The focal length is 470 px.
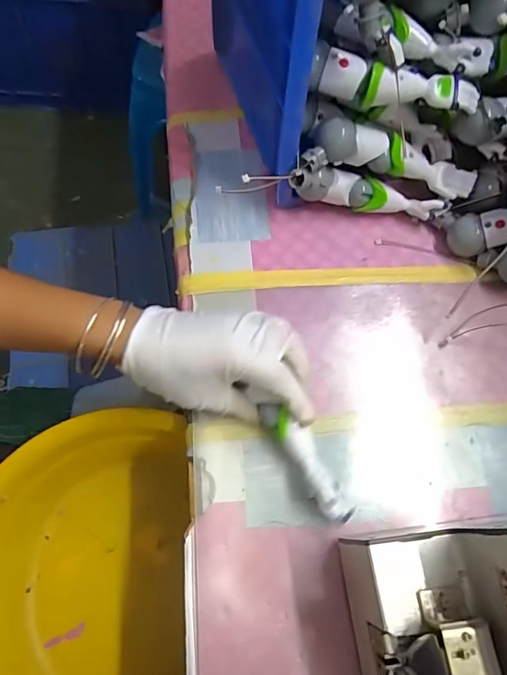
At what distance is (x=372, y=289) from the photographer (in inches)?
16.87

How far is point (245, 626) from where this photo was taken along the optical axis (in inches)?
12.77

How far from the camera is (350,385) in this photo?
0.392 metres

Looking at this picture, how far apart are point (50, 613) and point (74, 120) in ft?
4.780

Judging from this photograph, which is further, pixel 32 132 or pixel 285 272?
pixel 32 132

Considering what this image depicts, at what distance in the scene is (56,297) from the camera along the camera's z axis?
342 mm

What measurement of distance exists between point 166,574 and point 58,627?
111 mm

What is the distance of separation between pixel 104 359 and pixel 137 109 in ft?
2.867

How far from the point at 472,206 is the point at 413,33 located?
0.156 m

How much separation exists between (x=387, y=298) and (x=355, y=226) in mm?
81

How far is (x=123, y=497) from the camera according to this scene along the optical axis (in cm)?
47.1

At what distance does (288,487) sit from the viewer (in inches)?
14.29

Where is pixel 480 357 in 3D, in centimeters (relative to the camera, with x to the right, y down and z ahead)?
(19.6, 1.8, 40.9)

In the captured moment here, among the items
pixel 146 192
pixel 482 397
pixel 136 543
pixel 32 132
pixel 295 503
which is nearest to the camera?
pixel 295 503

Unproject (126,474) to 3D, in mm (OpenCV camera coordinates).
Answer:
(-131, 140, 472)

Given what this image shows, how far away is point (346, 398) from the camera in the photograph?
0.388m

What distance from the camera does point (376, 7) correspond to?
312 mm

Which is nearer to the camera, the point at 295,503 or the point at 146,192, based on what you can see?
the point at 295,503

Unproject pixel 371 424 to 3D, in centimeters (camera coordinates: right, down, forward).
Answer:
(9.7, 7.2, 38.3)

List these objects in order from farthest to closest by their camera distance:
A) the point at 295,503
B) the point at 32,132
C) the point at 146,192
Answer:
the point at 32,132
the point at 146,192
the point at 295,503

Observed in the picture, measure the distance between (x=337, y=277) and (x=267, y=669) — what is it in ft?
1.032

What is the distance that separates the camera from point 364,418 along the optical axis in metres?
0.384

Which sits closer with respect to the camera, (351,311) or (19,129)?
(351,311)
